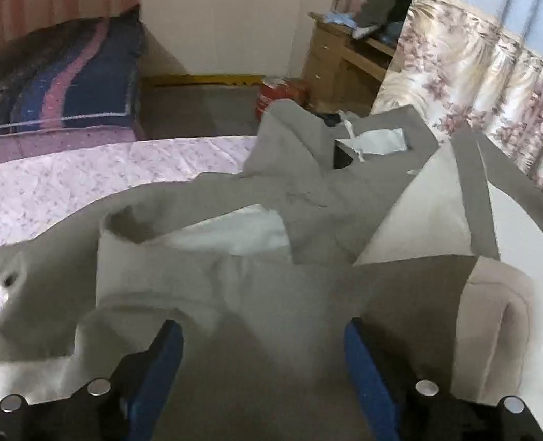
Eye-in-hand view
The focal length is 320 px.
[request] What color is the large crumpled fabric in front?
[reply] Grayish green
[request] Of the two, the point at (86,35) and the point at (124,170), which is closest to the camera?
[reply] The point at (124,170), it seems.
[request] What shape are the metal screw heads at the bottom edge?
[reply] The screw heads are round.
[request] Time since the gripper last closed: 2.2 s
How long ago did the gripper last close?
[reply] The gripper last closed 2.2 s ago.
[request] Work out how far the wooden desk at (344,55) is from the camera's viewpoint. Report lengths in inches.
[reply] About 59.4 inches from the camera.
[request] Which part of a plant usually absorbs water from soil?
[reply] The roots usually absorb water from the soil.
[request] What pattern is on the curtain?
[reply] The curtain has a floral pattern.
